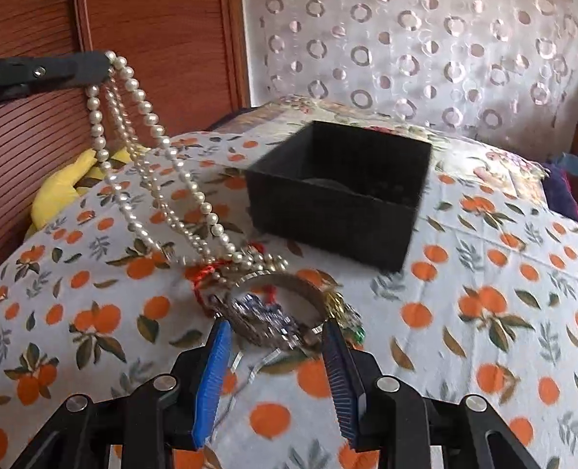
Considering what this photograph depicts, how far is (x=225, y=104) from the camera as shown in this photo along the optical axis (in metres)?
1.286

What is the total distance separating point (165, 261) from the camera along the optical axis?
22.8 centimetres

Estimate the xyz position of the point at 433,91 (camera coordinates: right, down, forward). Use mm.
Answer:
(978, -973, 1690)

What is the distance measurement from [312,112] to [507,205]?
1.171 metres

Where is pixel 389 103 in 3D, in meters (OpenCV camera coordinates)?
(0.713, -0.927, 1.892)

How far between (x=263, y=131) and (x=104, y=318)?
1004 millimetres

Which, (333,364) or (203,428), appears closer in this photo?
(203,428)

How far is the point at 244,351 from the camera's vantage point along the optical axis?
0.166 metres

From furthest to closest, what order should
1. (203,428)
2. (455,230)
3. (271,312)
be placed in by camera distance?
(455,230) > (271,312) > (203,428)

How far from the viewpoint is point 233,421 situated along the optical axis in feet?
0.434

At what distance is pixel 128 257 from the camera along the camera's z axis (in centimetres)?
23.5

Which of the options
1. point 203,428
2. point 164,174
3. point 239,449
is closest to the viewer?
point 203,428

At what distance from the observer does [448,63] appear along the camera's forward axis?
4.989ft

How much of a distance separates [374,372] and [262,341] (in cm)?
9.6

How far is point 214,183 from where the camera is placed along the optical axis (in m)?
0.322

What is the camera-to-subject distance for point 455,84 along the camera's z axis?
1587 mm

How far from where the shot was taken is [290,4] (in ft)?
5.570

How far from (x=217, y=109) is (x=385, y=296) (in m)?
1.281

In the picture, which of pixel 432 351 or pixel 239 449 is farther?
pixel 432 351

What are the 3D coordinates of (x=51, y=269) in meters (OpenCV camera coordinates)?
(-0.232, 0.031, 0.225)

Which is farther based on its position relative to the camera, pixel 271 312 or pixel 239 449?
pixel 271 312

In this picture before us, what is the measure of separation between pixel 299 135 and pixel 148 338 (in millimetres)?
221

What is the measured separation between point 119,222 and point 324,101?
137.1 centimetres
